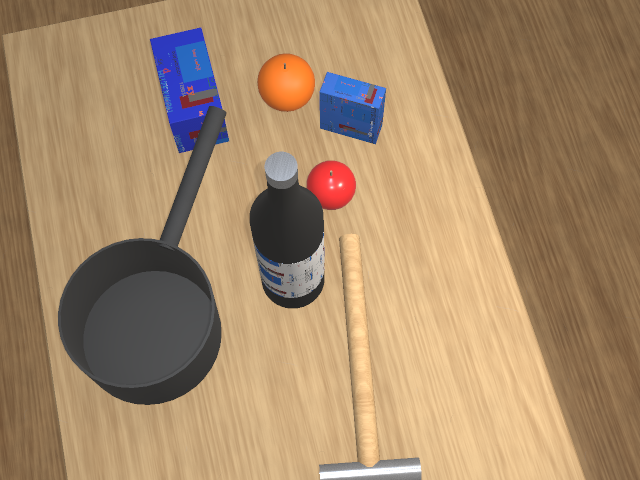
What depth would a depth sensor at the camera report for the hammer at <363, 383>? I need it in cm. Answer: 106.3 cm
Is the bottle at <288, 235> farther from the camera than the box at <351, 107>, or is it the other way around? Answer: The box
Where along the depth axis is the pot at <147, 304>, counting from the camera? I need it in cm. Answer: 112.3 cm
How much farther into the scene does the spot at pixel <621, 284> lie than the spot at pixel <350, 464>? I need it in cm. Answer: 97.3 cm
